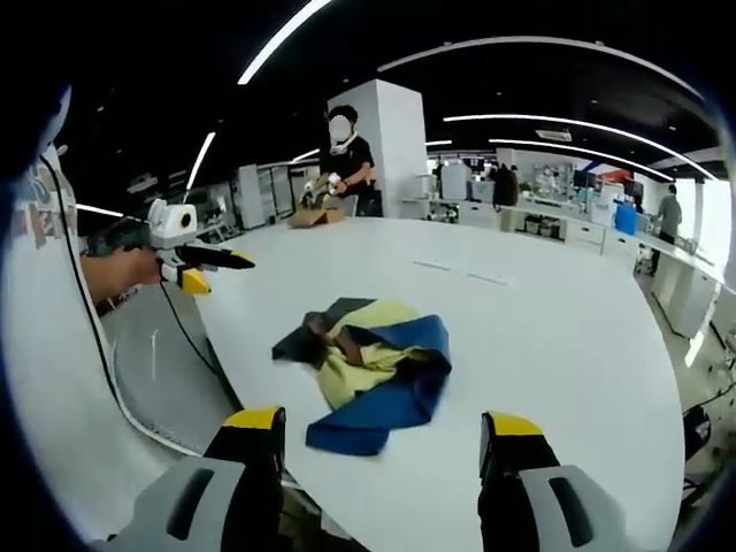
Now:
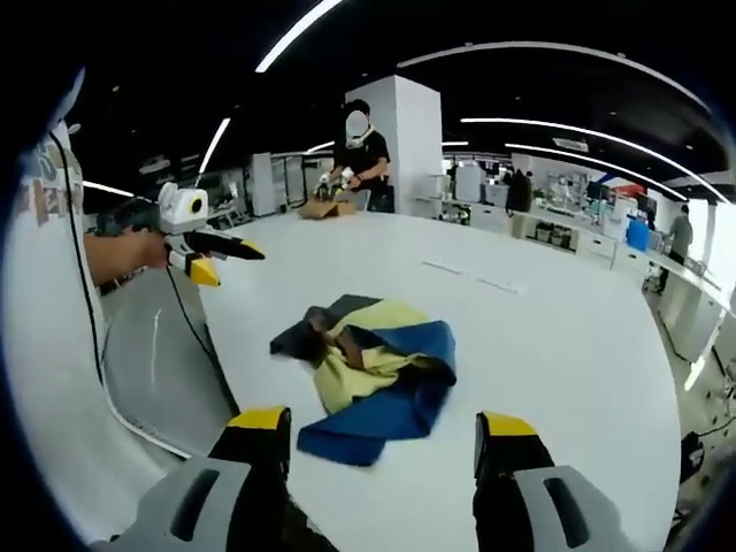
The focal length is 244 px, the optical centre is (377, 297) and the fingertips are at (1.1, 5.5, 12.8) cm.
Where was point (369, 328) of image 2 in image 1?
[366, 327]
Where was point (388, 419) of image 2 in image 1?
[390, 410]
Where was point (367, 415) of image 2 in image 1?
[370, 408]
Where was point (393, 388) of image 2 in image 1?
[393, 381]
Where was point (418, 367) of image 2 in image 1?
[414, 360]
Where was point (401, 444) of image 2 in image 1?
[404, 432]
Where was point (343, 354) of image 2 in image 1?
[343, 353]
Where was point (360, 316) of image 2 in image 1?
[357, 317]
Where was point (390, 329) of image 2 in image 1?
[385, 326]
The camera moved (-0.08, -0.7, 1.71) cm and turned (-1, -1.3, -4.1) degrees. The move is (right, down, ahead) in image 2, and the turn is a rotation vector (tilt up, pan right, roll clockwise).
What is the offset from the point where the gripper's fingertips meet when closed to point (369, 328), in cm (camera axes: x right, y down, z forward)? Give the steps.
In image 1: (366, 327)
Lens distortion: small
Corrected for the turn = (366, 327) rotated by (1, 1.3, 4.1) degrees = (370, 322)
Disparity in y = 322 − 328 = -6 px, too small to triangulate
Estimated depth ≈ 32.4 cm
Right of the camera = (x − centre x) × depth / focal length = (369 − 377) × 32.4 / 244 = -1.1 cm
Down from the camera = (y − centre y) × depth / focal length = (328 − 297) × 32.4 / 244 = 4.1 cm
Offset = (right, down, depth) − fingertips = (-1.1, 4.1, 32.4) − (1.1, 5.5, 12.8) = (-2.2, -1.4, 19.6) cm
Would closing now pinch that exact spot? no
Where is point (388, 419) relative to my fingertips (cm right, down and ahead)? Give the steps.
In image 1: (390, 410)
Lens distortion: too large to triangulate
Estimated depth ≈ 23.7 cm
Right of the camera ≈ 1.1 cm
Down from the camera ≈ 13.0 cm
Offset = (right, down, depth) − fingertips = (1.1, 13.0, 23.7) − (1.1, 5.5, 12.8) = (0.0, 7.5, 10.9) cm
Would closing now pinch that exact spot? no
